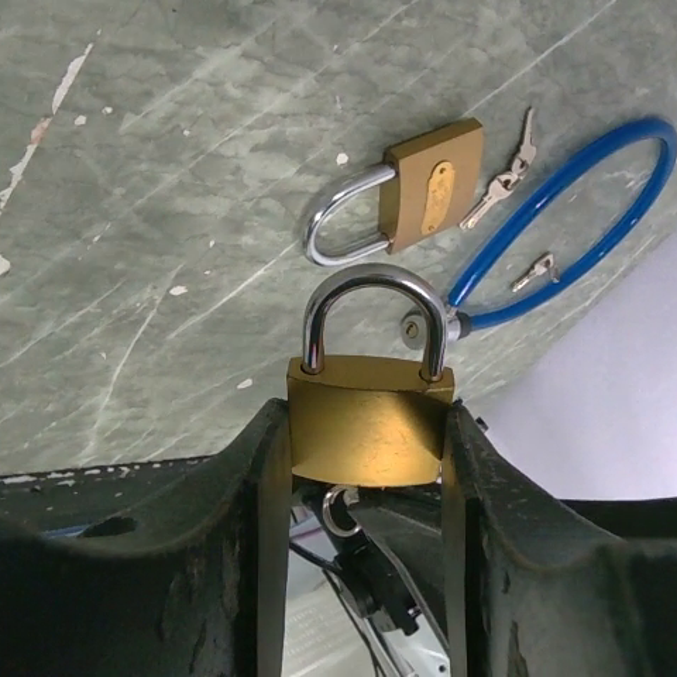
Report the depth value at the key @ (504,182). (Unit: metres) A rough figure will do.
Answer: 0.37 m
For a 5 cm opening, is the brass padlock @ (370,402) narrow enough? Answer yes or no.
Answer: yes
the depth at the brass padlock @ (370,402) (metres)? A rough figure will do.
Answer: 0.13 m
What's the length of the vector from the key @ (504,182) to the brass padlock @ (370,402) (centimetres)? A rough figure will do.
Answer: 27 cm
